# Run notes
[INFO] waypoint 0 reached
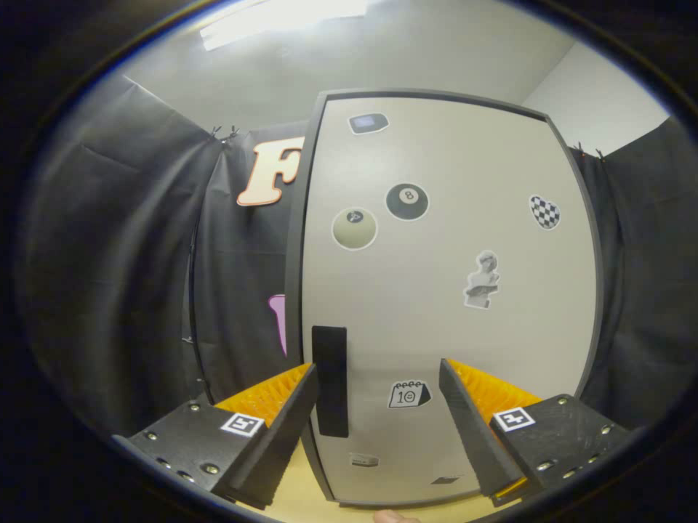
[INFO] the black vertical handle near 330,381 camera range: 19.6 centimeters
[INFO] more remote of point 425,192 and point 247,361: point 247,361
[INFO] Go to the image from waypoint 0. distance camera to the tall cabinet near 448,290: 19.6 centimeters
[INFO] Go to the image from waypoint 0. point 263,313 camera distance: 69.3 centimeters
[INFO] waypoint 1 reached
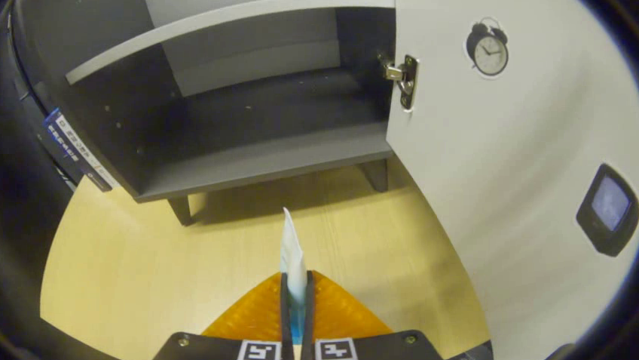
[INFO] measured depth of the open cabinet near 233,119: 34.9 centimeters
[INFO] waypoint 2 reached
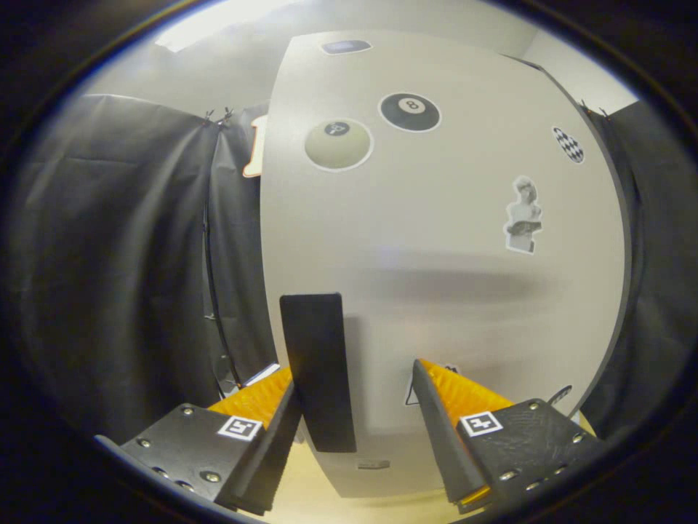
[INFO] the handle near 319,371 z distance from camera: 11.2 centimeters
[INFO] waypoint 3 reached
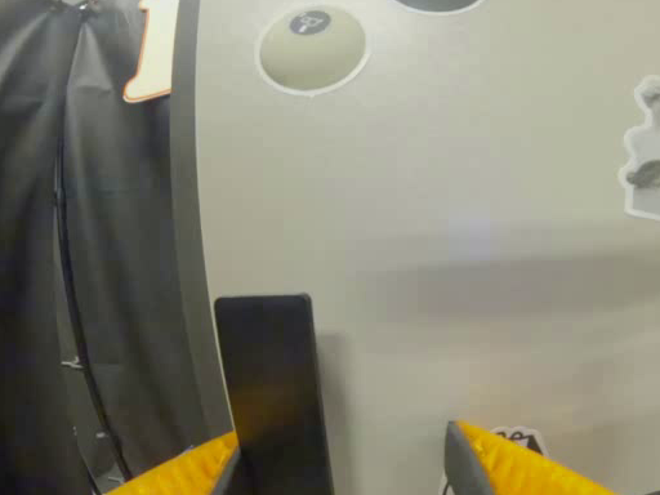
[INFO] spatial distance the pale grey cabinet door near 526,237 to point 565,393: 7.0 centimeters
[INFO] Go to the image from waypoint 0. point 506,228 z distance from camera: 19.6 centimeters
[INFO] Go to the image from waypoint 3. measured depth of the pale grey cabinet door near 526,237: 13.6 centimeters
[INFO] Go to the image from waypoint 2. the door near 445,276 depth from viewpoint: 13.7 centimeters
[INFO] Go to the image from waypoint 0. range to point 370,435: 18.0 centimeters
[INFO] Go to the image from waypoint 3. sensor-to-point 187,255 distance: 15.6 centimeters
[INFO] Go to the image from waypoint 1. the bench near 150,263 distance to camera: 29.9 centimeters
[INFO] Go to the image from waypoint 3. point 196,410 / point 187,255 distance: 54.4 centimeters
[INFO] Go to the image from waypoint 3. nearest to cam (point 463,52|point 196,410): point 463,52
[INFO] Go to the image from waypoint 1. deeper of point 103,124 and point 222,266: point 222,266
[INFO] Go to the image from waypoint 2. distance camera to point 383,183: 14.1 centimeters
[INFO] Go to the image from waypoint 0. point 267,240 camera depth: 74.3 centimeters
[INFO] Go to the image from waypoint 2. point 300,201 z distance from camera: 14.3 centimeters
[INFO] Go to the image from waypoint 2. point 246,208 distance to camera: 66.6 centimeters
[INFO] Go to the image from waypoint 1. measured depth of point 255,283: 28.4 centimeters
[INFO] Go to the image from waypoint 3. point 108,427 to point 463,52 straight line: 81.0 centimeters
